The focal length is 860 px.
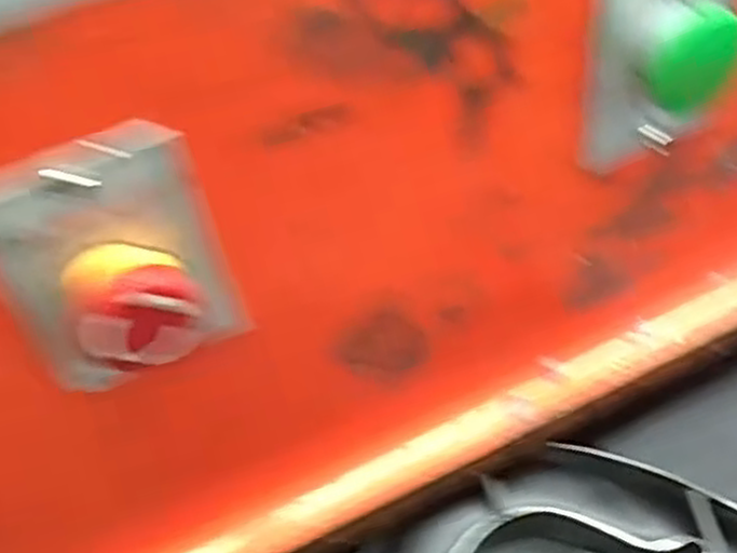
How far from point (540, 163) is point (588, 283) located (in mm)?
94

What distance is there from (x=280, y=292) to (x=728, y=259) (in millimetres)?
254

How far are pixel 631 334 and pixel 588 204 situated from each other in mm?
103

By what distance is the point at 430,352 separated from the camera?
0.382 metres

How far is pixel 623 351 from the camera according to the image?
0.436m

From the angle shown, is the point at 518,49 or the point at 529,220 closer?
the point at 518,49

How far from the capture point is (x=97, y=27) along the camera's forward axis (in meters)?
0.230

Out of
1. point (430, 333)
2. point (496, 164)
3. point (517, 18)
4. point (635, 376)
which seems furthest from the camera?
point (635, 376)

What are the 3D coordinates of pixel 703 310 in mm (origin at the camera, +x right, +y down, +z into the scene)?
(177, 18, 447)

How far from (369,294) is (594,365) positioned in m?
0.147

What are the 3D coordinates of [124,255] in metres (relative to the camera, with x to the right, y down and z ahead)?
(-0.078, -0.006, 0.280)

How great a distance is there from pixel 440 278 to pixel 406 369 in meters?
0.049

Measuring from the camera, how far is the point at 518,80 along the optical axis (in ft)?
0.992

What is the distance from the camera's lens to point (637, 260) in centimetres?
40.9

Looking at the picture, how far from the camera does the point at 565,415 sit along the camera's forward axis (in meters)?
0.428

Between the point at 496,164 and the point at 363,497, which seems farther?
the point at 363,497

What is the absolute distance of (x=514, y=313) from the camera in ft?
1.298

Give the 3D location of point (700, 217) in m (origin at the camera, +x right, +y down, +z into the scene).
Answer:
(0.159, -0.028, 0.405)

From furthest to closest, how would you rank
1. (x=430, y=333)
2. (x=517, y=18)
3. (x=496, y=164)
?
(x=430, y=333) → (x=496, y=164) → (x=517, y=18)

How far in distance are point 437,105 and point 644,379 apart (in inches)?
8.72

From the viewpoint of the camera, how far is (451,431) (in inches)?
16.48

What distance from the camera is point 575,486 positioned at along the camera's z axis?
0.444 meters
